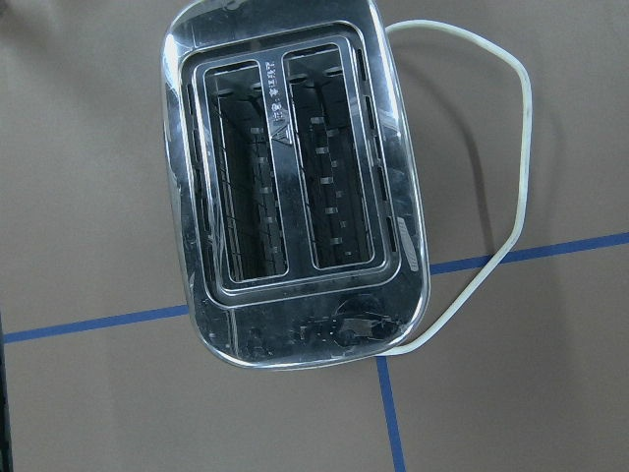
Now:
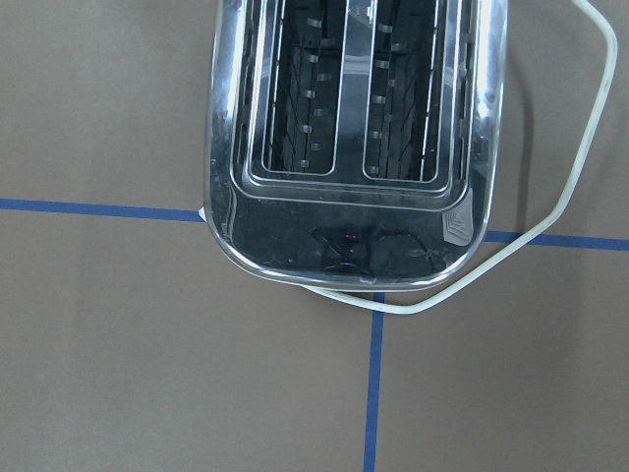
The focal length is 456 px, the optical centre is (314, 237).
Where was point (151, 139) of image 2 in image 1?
[148, 248]
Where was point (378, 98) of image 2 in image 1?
[326, 179]
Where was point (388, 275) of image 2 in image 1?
[354, 347]
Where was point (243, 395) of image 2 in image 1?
[277, 459]
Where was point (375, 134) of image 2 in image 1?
[332, 209]
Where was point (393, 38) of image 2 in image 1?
[327, 126]
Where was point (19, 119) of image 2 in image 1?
[33, 257]
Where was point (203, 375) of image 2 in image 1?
[238, 448]
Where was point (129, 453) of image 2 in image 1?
out of view
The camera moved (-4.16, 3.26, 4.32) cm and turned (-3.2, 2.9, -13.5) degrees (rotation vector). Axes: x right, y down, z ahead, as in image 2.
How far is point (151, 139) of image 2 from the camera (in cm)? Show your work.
Match in image 1: (148, 248)
Lens distortion: small
Corrected for the turn = (148, 248) rotated by (3.2, -2.9, 13.5) degrees = (126, 180)
Disparity in y = 180 - 139 = 41 px
Pixels from centre = 180 - 237 = -57 px
Depth = (focal length * move down - pixels from centre * move ahead) / disparity = (456 * 3.26 - (-57) * 4.32) / 41 = (1486.56 - (-246.24)) / 41 = 1732.8 / 41 = 42.3 cm
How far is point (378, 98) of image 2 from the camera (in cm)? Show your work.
Match in image 1: (326, 179)
Lens distortion: small
Corrected for the turn = (326, 179) rotated by (3.2, -2.9, 13.5) degrees = (319, 155)
Disparity in x = 319 - 378 = -59 px
Pixels from centre = 319 - 314 = 5 px
Depth = (focal length * move right - pixels from centre * move ahead) / disparity = (456 * (-4.16) - 5 * 4.32) / (-59) = (-1896.96 - 21.6) / (-59) = -1918.56 / (-59) = 32.5 cm
